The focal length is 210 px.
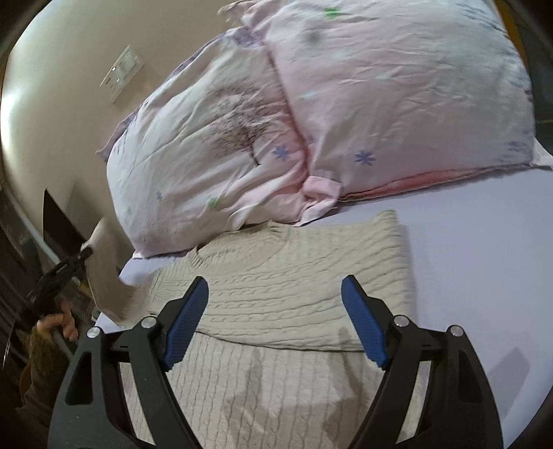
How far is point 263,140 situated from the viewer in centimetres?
26.8

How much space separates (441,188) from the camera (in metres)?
0.237

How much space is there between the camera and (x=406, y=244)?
0.215 meters

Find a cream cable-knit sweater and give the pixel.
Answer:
(283, 294)

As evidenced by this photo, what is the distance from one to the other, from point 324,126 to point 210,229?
0.231 meters

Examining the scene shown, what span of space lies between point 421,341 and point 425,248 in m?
0.183

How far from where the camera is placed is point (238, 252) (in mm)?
313

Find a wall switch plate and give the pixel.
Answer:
(123, 74)

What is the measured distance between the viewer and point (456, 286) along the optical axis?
155 mm

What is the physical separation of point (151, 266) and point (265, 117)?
1.288 ft

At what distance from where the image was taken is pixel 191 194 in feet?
0.983

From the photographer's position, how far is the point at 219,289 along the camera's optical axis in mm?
281

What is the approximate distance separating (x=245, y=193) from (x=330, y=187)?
0.120 m

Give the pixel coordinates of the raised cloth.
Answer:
(104, 273)

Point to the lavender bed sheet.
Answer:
(467,263)

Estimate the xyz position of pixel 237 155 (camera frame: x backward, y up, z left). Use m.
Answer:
(-0.276, 0.104, 0.055)

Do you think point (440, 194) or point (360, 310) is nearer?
point (360, 310)

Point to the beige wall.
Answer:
[52, 79]

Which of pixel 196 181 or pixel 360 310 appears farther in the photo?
pixel 196 181

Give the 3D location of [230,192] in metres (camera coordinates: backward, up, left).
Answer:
(-0.297, 0.056, 0.068)

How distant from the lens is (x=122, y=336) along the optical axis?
6.5 centimetres

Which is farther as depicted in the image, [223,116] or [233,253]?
[233,253]
